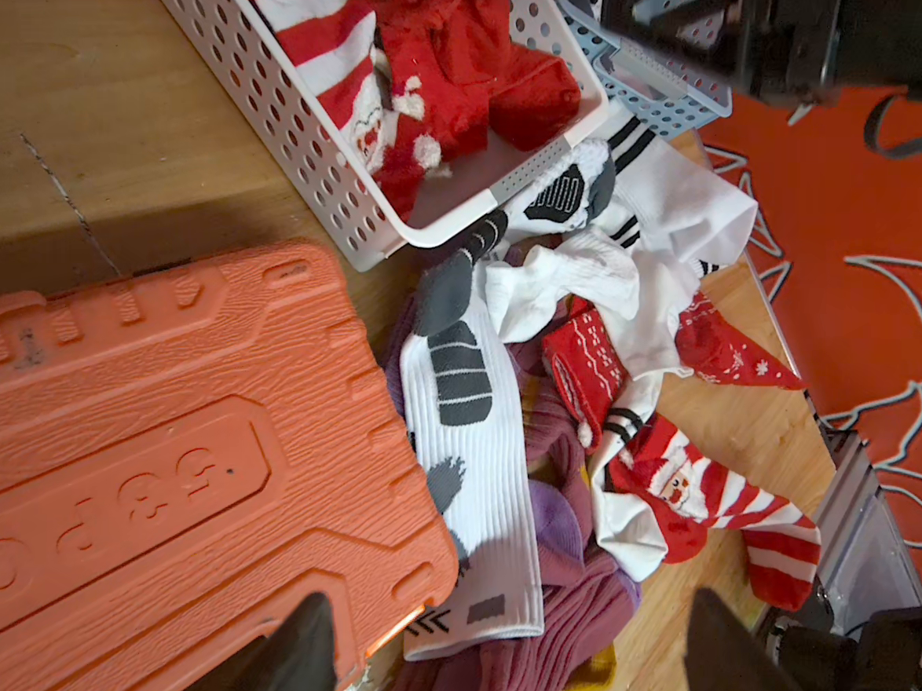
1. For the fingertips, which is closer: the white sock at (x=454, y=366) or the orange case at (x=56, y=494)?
the orange case
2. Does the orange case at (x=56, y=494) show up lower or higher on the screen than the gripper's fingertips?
higher
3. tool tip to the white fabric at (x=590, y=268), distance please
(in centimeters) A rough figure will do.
30 cm
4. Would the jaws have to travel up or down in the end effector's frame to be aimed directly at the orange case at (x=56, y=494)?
down
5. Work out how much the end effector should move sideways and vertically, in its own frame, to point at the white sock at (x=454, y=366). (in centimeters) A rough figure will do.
left 3 cm; down 8 cm
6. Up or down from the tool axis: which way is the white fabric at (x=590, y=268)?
down
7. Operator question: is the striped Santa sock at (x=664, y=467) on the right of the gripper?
yes
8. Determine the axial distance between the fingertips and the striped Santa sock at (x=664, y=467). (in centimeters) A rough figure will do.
26 cm
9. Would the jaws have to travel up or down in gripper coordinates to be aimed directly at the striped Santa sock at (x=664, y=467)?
down
